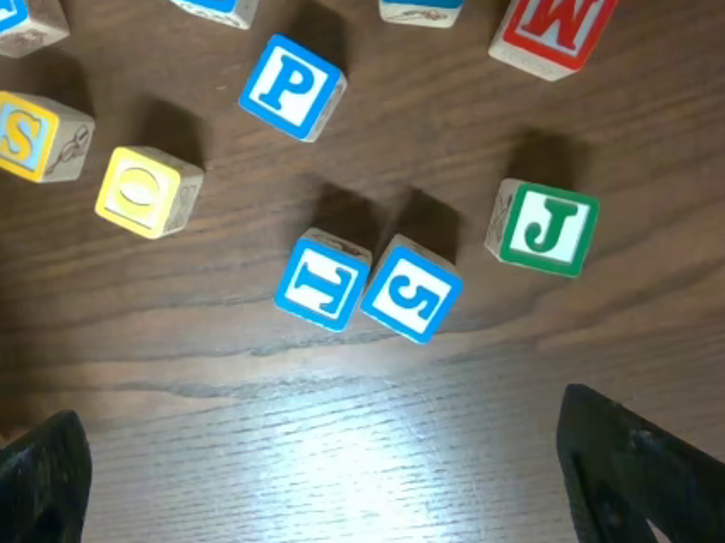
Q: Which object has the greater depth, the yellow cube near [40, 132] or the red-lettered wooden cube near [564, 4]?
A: yellow cube
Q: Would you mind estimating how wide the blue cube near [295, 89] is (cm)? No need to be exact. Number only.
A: 3
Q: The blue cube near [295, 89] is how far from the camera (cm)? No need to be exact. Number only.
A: 21
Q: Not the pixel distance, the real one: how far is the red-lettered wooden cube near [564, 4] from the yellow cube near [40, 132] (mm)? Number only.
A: 204
